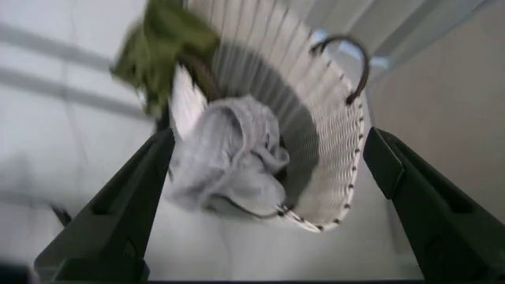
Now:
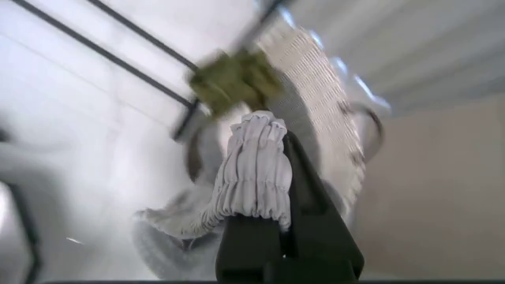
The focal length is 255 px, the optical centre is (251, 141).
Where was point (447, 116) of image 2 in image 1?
[454, 43]
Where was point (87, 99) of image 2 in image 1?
[41, 141]
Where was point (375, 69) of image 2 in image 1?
[357, 27]
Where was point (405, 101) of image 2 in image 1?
[402, 51]
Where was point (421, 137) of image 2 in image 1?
[433, 77]
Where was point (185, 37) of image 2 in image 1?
hidden
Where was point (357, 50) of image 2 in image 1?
[329, 13]
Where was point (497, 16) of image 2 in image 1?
out of view
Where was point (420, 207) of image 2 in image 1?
[460, 153]
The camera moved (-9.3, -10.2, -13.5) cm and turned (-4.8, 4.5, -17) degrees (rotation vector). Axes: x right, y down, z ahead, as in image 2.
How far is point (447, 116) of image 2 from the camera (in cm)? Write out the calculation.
In image 1: (454, 43)
Lens distortion: small
With the camera's turn undone = (454, 43) rotated by (4.8, -4.5, 17) degrees = (449, 84)
Disparity in y = 84 - 116 = -32 px
Pixels from centre = 84 - 141 = -57 px
Depth = (focal length * move down - pixels from centre * move ahead) / disparity = (255 * (-10.2) - (-57) * (-13.5)) / (-32) = (-2601 - 769.5) / (-32) = -3370.5 / (-32) = 105.3 cm
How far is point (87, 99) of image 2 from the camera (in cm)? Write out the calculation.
In image 1: (41, 141)
Lens distortion: small
With the camera's turn undone = (41, 141) rotated by (4.8, -4.5, 17) degrees = (15, 49)
Disparity in x = 15 - 87 = -72 px
Pixels from centre = 15 - 251 = -236 px
Depth = (focal length * move right - pixels from centre * move ahead) / disparity = (255 * (-9.3) - (-236) * (-13.5)) / (-72) = (-2371.5 - 3186) / (-72) = -5557.5 / (-72) = 77.2 cm
